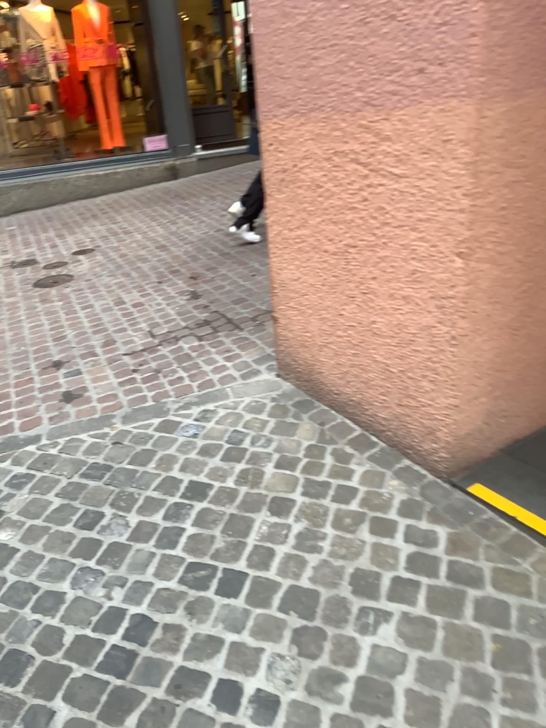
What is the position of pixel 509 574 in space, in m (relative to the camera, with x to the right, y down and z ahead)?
(0.66, 0.60, 1.67)

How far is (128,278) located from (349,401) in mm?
2486

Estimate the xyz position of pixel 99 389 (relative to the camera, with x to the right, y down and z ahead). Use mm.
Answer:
(-796, 155, 2779)

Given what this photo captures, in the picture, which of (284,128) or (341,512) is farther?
(284,128)

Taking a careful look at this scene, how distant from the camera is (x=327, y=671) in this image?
4.83ft

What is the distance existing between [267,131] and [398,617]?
1.68 m

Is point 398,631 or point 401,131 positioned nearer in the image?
point 398,631

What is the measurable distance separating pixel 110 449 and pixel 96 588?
68cm

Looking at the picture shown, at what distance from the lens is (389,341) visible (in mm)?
2014

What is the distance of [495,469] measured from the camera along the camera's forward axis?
6.63 feet

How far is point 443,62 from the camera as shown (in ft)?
5.01

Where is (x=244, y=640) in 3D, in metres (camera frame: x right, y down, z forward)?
(-0.07, 0.74, 1.57)

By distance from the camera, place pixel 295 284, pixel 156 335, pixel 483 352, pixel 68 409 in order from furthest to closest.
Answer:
pixel 156 335 → pixel 68 409 → pixel 295 284 → pixel 483 352

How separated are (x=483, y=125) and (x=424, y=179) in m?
0.20

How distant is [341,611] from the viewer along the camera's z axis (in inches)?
63.5

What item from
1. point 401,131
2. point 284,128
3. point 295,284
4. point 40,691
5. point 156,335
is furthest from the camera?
point 156,335

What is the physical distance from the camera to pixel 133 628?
163cm

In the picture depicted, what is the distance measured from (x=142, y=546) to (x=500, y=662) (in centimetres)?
106

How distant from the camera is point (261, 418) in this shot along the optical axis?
2.42 m

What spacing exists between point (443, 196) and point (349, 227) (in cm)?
42

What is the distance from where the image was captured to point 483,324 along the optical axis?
1815mm

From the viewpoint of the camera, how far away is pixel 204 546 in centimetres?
186

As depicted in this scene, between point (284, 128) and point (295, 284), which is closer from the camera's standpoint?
point (284, 128)
